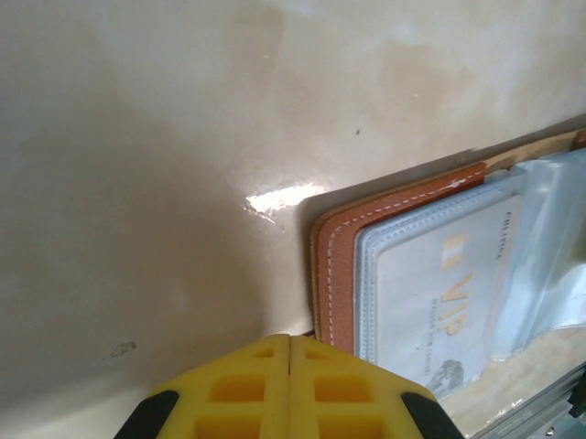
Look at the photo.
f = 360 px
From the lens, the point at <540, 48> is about 99 millimetres away.
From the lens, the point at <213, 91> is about 65 millimetres away.
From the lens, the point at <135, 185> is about 66 millimetres away.
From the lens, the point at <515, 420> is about 263 millimetres away.
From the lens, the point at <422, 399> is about 61 millimetres away.
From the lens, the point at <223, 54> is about 63 millimetres away.
